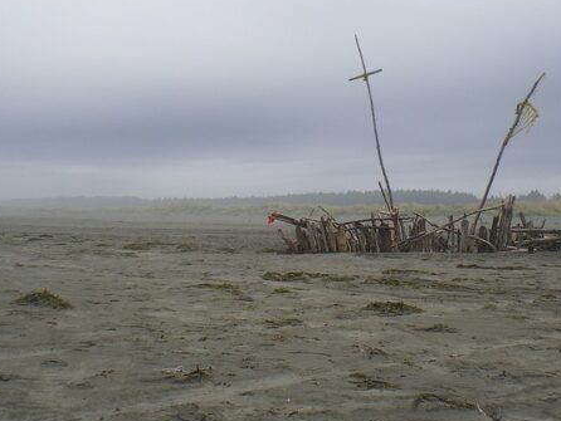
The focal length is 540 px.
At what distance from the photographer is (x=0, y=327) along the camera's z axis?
233 inches

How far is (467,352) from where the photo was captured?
16.5 feet

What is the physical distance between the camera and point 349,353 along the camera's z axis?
5011 millimetres

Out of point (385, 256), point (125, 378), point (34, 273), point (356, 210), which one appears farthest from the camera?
point (356, 210)

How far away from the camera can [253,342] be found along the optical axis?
5411 mm

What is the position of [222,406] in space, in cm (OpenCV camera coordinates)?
(-38, 131, 381)

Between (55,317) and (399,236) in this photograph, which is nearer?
(55,317)

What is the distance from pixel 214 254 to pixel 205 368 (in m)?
10.6

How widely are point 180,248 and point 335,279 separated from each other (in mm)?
8166

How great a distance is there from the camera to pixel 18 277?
31.6ft

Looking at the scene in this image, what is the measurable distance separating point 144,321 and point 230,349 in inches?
61.7

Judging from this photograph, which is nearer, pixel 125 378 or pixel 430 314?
pixel 125 378

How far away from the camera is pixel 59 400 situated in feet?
13.0

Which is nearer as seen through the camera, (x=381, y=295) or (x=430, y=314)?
(x=430, y=314)

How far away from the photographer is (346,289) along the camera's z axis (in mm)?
8833

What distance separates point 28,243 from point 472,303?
14499 millimetres

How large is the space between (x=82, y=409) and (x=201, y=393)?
0.77 meters

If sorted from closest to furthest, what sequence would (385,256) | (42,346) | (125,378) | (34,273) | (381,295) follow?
(125,378)
(42,346)
(381,295)
(34,273)
(385,256)

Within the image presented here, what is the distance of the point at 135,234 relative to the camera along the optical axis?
962 inches

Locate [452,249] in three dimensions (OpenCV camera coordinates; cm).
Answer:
(543, 124, 1681)

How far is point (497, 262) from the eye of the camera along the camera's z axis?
1363 centimetres

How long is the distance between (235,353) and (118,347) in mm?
1102

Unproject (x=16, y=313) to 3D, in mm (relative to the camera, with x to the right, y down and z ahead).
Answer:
(-2955, 1151, 6585)
